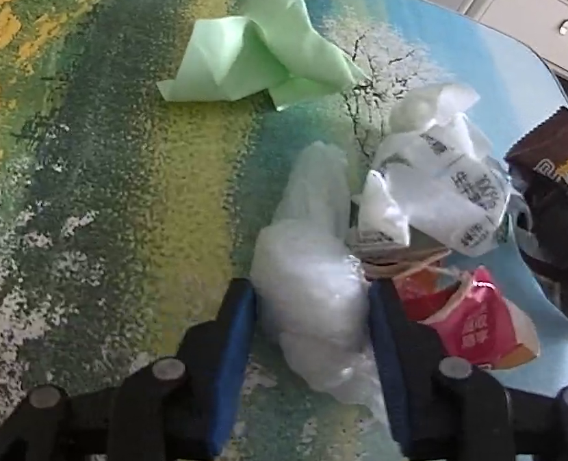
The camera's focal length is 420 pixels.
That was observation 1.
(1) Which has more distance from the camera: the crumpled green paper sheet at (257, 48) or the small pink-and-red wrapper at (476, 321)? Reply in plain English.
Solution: The crumpled green paper sheet, by depth.
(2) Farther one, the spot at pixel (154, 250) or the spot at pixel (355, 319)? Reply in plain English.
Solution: The more distant is the spot at pixel (154, 250).
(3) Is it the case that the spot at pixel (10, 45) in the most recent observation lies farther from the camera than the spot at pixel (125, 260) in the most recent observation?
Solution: yes
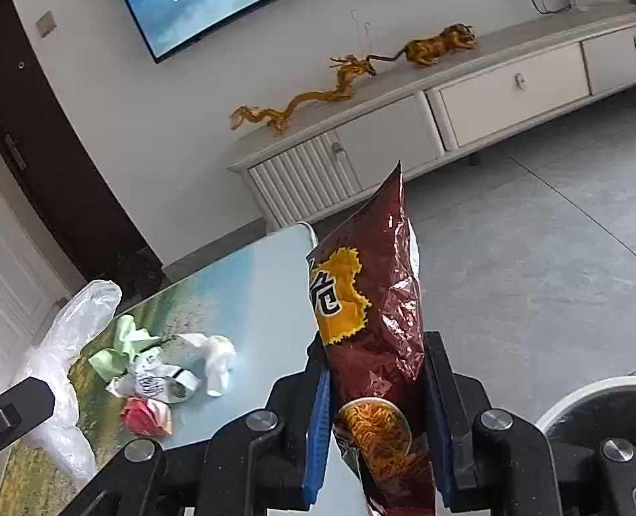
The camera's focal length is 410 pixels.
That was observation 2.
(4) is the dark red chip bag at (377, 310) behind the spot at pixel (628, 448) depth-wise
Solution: yes
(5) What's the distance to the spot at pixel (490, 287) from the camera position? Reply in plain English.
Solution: The spot at pixel (490, 287) sits about 0.909 m away.
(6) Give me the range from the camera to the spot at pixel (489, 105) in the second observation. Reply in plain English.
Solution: Approximately 1.146 m.
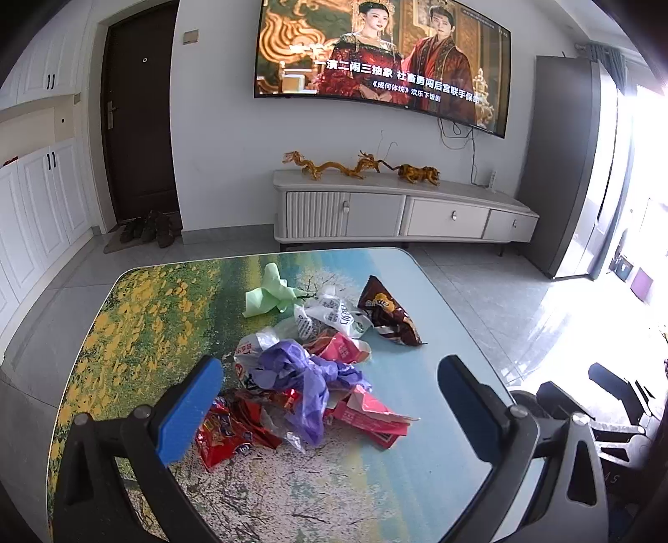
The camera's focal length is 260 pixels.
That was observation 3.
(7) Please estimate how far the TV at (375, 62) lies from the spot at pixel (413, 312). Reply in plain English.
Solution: Somewhere around 1.271 m.
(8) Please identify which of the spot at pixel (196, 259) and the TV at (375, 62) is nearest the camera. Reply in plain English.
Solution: Going with the TV at (375, 62).
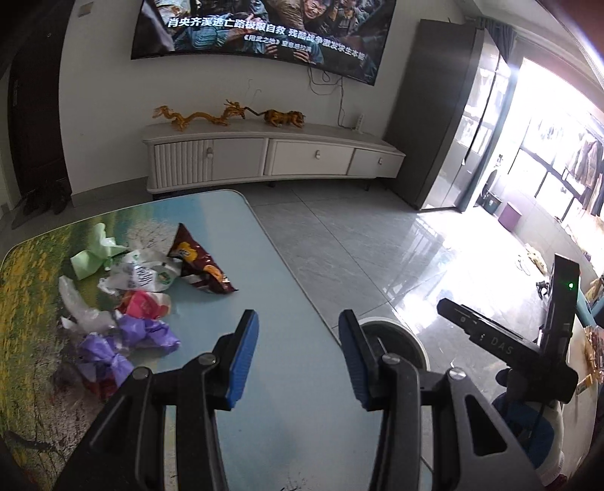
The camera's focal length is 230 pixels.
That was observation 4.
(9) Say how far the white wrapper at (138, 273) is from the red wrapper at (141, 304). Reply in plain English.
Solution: They're about 0.033 m apart.
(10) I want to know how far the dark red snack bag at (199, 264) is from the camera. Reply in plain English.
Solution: The dark red snack bag at (199, 264) sits about 0.251 m away.
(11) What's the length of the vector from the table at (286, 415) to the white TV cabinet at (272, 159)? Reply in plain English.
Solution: Straight line: 1.220 m.
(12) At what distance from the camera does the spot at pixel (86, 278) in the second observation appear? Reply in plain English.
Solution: 2.430 m.
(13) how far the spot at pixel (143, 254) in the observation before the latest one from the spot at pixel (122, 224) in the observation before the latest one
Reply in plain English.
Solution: roughly 0.839 m
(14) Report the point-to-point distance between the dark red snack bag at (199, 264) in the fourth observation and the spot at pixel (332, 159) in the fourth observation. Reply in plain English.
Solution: Estimated: 1.325 m.
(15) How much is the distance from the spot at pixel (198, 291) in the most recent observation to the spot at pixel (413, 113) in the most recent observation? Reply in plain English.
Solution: 2.004 m or so.
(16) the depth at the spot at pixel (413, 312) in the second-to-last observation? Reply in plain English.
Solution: The spot at pixel (413, 312) in the second-to-last observation sits about 0.358 m away.
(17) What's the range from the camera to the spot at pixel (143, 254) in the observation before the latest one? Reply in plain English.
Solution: The camera is 1.293 m from the spot at pixel (143, 254) in the observation before the latest one.
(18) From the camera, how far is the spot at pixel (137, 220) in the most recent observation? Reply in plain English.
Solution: Maybe 0.327 m.
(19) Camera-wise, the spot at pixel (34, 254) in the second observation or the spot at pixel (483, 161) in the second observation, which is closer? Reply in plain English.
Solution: The nearer one is the spot at pixel (483, 161) in the second observation.
